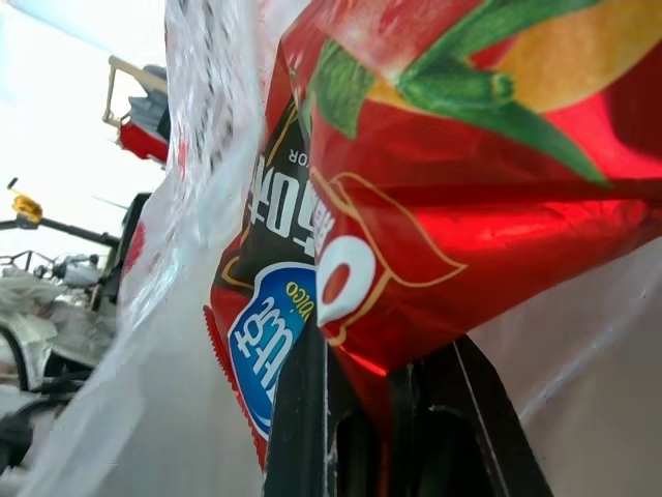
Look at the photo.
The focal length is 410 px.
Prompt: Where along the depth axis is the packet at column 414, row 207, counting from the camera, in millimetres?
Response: 56

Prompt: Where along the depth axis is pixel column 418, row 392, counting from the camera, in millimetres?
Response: 62

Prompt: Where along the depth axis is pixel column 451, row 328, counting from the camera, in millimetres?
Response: 59

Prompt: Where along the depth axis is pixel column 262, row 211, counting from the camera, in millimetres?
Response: 113

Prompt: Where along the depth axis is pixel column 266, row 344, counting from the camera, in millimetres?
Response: 109

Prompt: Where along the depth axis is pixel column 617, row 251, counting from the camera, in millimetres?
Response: 56

